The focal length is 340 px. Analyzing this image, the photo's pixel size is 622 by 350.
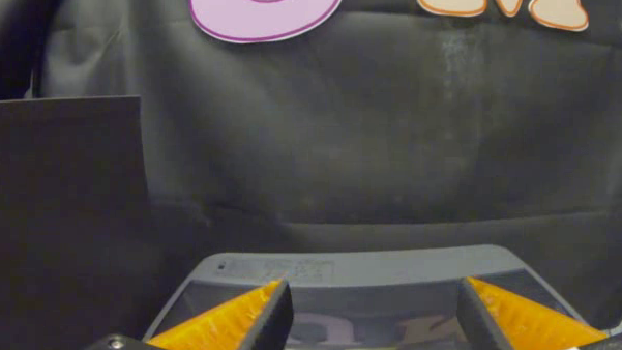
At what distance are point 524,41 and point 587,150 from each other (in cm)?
25.7

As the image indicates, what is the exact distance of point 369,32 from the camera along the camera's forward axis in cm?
44.0

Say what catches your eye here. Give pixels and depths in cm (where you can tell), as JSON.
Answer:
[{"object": "black cloth wall", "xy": [385, 125], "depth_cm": 48.2}, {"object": "grey top-loading washing machine", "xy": [364, 270]}, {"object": "dark flat panel", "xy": [12, 208]}]

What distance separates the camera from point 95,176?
0.222m

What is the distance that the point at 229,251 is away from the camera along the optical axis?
1.927 ft

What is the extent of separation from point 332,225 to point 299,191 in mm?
83

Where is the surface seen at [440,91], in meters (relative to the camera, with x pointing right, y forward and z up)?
(0.187, 0.456, 0.140)

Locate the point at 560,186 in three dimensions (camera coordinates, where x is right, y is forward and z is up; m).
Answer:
(0.432, 0.479, -0.033)

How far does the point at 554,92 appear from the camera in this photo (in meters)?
0.431

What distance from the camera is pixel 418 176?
50.1 centimetres

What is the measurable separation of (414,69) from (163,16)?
425mm

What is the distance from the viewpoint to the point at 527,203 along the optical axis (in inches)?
19.50

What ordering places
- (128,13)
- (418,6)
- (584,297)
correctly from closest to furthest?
(418,6)
(128,13)
(584,297)

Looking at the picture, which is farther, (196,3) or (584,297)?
(584,297)

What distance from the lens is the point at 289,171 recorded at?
0.523 m

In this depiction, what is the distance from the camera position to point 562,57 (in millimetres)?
410

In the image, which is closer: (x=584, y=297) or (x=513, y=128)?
(x=513, y=128)

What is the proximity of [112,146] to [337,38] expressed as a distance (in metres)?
0.348
